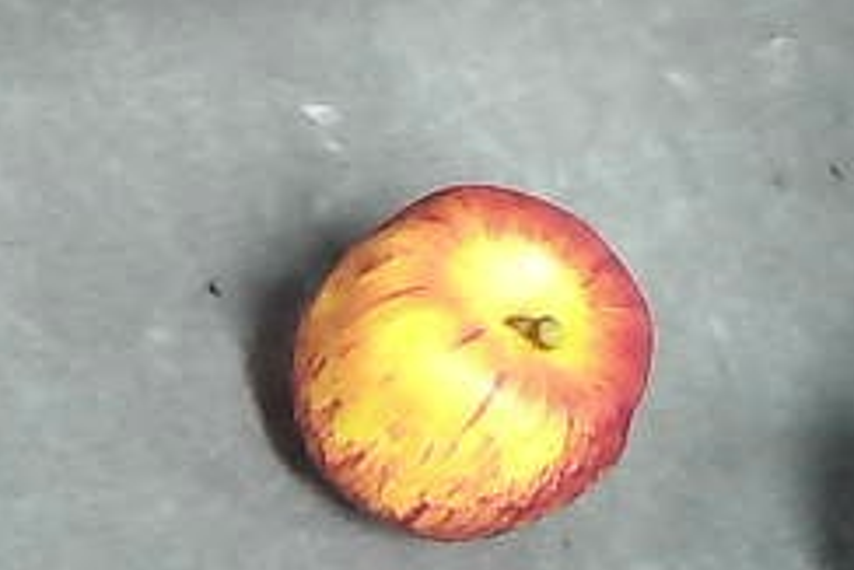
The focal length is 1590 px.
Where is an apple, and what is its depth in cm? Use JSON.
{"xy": [474, 344], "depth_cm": 32.6}
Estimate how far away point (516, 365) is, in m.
0.327
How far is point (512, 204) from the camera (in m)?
0.348
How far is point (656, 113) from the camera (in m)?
0.478
